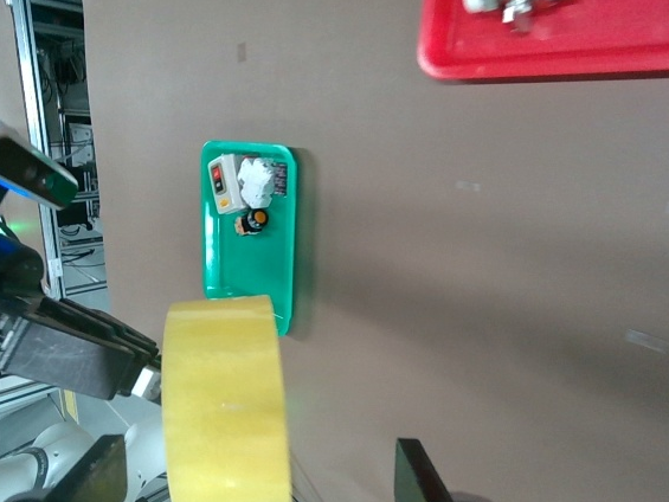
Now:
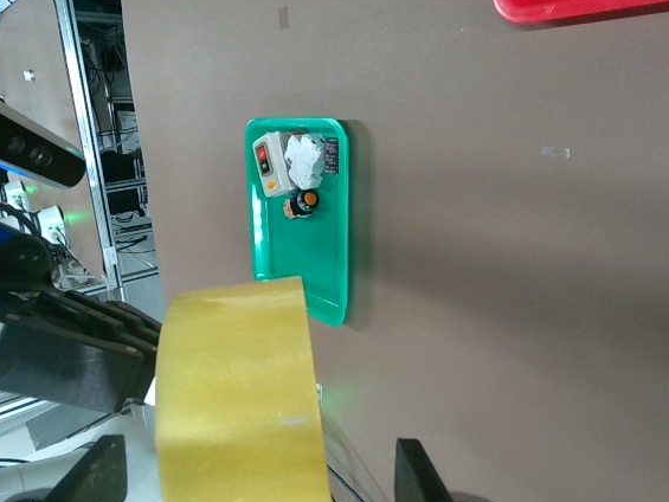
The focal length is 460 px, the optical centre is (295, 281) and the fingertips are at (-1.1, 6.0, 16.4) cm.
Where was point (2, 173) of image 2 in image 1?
[3, 192]
